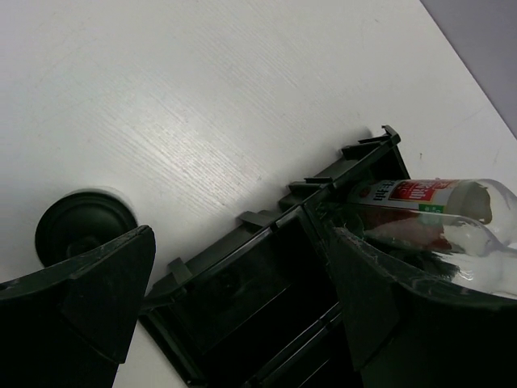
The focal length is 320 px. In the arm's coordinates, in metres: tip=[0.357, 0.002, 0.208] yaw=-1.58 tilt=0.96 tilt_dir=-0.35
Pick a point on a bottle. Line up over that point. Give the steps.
Bottle: at (485, 201)
Going straight down, the gripper lands at: (167, 212)
Error right in the image ≈ 0.221 m
Error up in the image ≈ 0.012 m
Image right, in the arm's axes = (cos(yaw), sin(yaw)) = (cos(-1.58), sin(-1.58)) = (-0.009, -1.000)
Image up, in the arm's axes = (-sin(yaw), cos(yaw)) = (1.000, -0.009)
Move = error right × image right + error up × image up = 0.221 × (-0.009, -1.000) + 0.012 × (1.000, -0.009) = (0.010, -0.221) m
New position = tip + move = (0.357, 0.002) + (0.010, -0.221) = (0.367, -0.219) m
Distance to move = √(0.010² + (-0.221)²) = 0.221 m
Lined up to begin with (within 0.02 m)? 0.221 ≥ 0.02, so no
